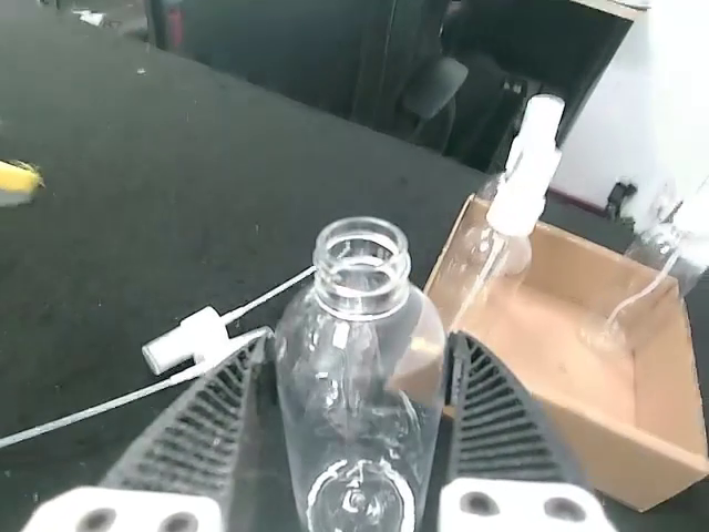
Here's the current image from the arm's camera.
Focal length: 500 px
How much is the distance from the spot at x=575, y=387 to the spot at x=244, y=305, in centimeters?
About 22.7 centimeters.
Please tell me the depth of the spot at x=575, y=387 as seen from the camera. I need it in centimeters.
About 33.7 centimeters.
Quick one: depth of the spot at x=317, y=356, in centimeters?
About 11.3 centimeters.
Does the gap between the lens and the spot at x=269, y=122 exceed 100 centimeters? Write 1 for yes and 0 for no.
0
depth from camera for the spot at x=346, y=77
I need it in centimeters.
About 86.6 centimeters.
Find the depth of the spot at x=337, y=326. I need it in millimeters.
About 111 millimeters.
